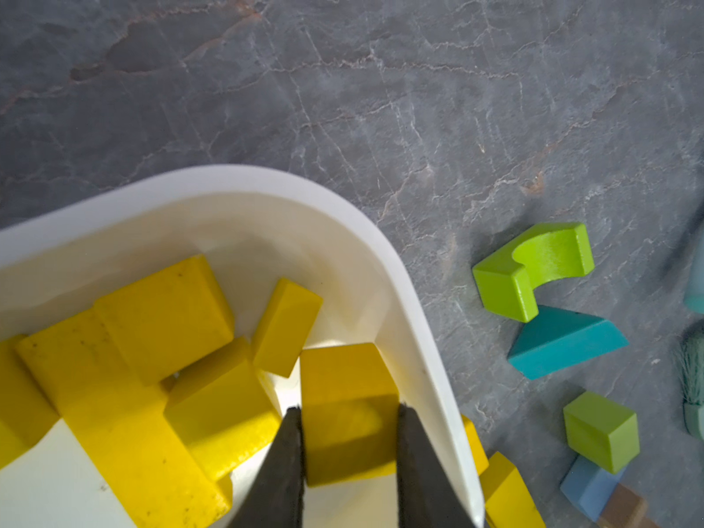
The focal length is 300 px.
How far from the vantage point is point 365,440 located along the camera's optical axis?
0.281 feet

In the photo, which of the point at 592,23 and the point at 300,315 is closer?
the point at 300,315

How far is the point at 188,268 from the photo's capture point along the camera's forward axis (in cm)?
9.5

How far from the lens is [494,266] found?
0.547ft

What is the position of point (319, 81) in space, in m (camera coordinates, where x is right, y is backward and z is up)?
(-0.015, -0.135, 0.078)

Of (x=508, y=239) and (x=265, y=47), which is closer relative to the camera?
(x=265, y=47)

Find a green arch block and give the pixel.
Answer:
(529, 269)

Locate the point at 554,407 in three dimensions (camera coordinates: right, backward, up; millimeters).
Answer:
(144, -218, -96)

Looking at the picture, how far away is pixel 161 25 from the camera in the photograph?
0.362 ft

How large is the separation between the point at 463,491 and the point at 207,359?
99 mm

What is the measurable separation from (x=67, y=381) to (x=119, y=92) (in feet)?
0.322

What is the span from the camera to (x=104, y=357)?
9.9cm

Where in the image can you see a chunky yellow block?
(346, 384)

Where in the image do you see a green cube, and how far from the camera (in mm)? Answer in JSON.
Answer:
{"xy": [603, 430], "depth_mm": 197}

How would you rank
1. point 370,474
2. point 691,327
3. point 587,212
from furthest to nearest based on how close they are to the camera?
1. point 691,327
2. point 587,212
3. point 370,474

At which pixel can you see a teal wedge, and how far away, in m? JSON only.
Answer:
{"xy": [566, 340], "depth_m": 0.176}

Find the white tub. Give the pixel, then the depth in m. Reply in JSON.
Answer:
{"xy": [374, 238], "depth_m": 0.085}

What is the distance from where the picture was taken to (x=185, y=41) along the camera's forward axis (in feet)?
0.373

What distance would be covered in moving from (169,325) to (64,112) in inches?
3.23

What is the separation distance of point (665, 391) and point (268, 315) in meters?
0.361

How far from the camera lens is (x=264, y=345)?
10.9cm

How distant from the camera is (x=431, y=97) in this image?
157 millimetres
